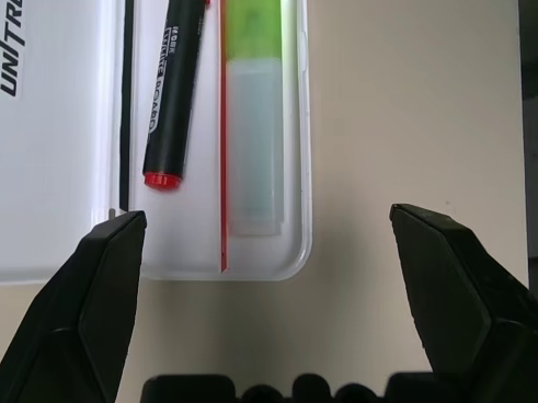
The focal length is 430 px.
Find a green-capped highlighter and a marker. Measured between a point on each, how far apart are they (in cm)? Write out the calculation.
Green-capped highlighter: at (253, 9), depth ≈ 19.3 cm
Marker: at (163, 167), depth ≈ 18.4 cm
Gap in the image plane ≈ 8.1 cm
Depth gap = 19.3 − 18.4 = 0.9 cm
Straight-line distance = √(gap in the image plane² + depth gap²) = √(8.1² + 0.9²) = 8.1 cm
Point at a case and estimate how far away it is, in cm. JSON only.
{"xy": [22, 46], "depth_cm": 16.4}
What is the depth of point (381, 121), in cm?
18.9
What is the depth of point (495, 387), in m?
0.07
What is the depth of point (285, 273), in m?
0.18
